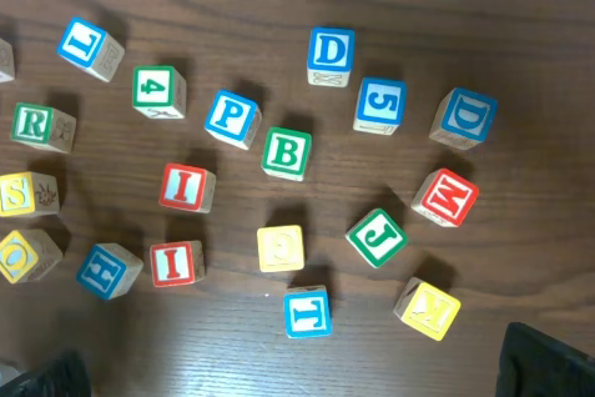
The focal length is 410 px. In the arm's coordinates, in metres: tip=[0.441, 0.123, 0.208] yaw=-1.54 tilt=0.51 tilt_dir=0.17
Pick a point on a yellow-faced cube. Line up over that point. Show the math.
Yellow-faced cube: at (281, 255)
Going straight down, the gripper lands at: (303, 293)
Error right in the picture ≈ -0.015 m
Error up in the picture ≈ 0.025 m
Picture right, in the arm's axes = (cos(yaw), sin(yaw)) = (cos(-1.54), sin(-1.54)) = (0.031, -1.000)
Picture up, in the arm's axes = (-sin(yaw), cos(yaw)) = (1.000, 0.031)
Move = error right * picture right + error up * picture up = -0.015 * (0.031, -1.000) + 0.025 * (1.000, 0.031) = (0.025, 0.016) m
Goal = tip + move = (0.441, 0.123) + (0.025, 0.016) = (0.466, 0.139) m
Distance to move = sqrt(0.025^2 + 0.016^2) = 0.030 m
Lined up to begin with (within 0.02 m)? 0.030 >= 0.02, so no
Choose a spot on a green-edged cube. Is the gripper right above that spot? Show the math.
Green-edged cube: at (376, 236)
Going straight down, the gripper lands at: (303, 293)
Error right in the picture ≈ 0.048 m
Error up in the picture ≈ 0.039 m
Picture right, in the arm's axes = (cos(yaw), sin(yaw)) = (cos(-1.54), sin(-1.54)) = (0.031, -1.000)
Picture up, in the arm's axes = (-sin(yaw), cos(yaw)) = (1.000, 0.031)
Move = error right * picture right + error up * picture up = 0.048 * (0.031, -1.000) + 0.039 * (1.000, 0.031) = (0.040, -0.047) m
Goal = tip + move = (0.441, 0.123) + (0.040, -0.047) = (0.481, 0.076) m
Distance to move = sqrt(0.040^2 + (-0.047)^2) = 0.062 m
Lined up (within 0.02 m)? 0.062 >= 0.02, so no
